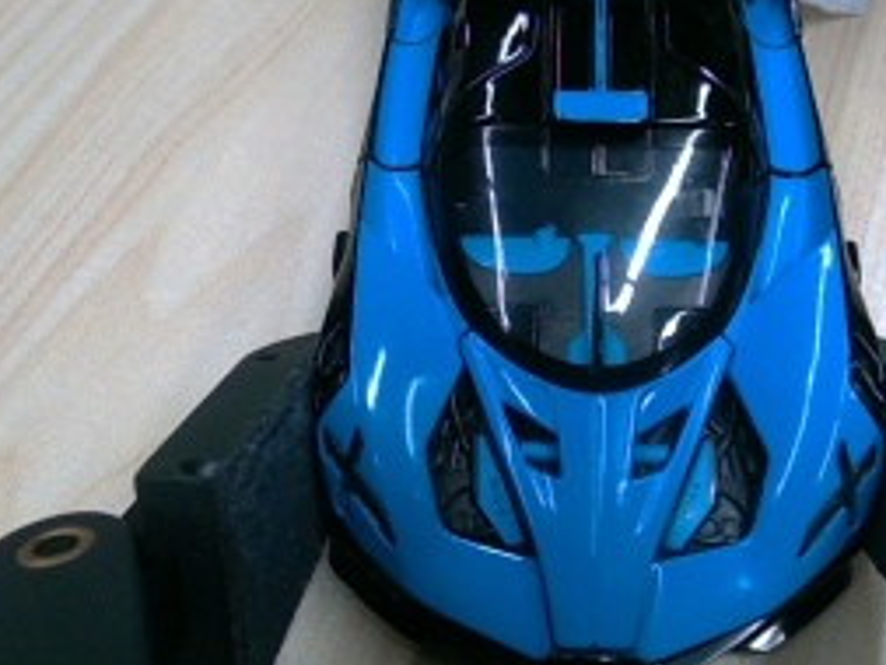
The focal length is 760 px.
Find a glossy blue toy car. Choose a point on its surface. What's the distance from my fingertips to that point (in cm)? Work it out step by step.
Where the fingertips would meet: pixel (583, 383), depth ≈ 11.4 cm
Glossy blue toy car: pixel (597, 379), depth ≈ 8.1 cm
Forward = object depth − fingertip depth = 8.1 − 11.4 = -3.3 cm
Right of the fingertips ≈ -0.1 cm
Down from the fingertips ≈ -0.2 cm
Straight-line distance = √(forward² + right² + down²) = √((-3.3)² + (-0.1)² + (-0.2)²) = 3.3 cm
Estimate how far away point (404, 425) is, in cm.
8.0
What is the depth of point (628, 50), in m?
0.090
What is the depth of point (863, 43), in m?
0.141
